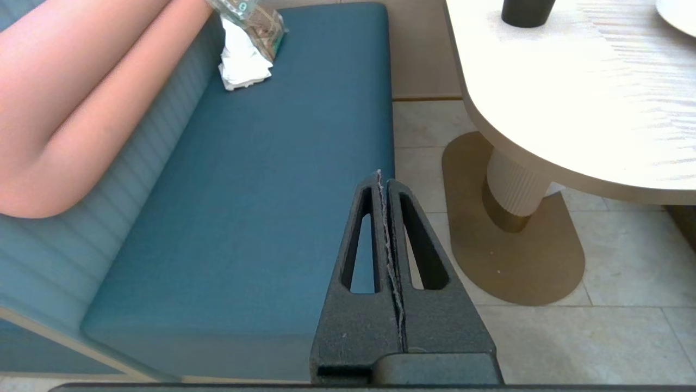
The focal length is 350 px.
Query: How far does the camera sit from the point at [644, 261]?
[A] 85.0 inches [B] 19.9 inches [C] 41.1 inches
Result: [C] 41.1 inches
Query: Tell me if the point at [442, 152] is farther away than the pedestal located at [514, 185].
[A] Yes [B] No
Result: [A] Yes
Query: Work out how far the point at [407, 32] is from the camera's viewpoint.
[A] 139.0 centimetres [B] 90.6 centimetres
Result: [A] 139.0 centimetres
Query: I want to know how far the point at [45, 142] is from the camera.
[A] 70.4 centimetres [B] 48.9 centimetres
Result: [B] 48.9 centimetres
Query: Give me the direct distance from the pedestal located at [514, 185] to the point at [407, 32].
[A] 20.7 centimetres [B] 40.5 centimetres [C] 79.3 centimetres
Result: [C] 79.3 centimetres
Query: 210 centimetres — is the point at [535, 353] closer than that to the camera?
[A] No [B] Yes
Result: [B] Yes
